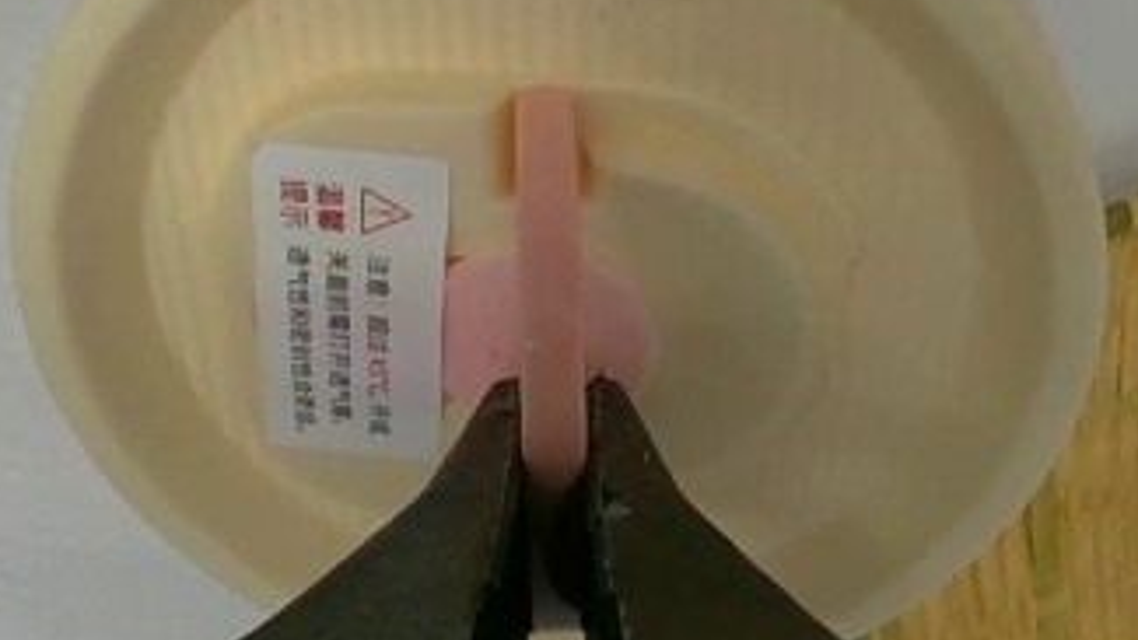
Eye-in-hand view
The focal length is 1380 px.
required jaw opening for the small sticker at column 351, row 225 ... 0.02 metres.
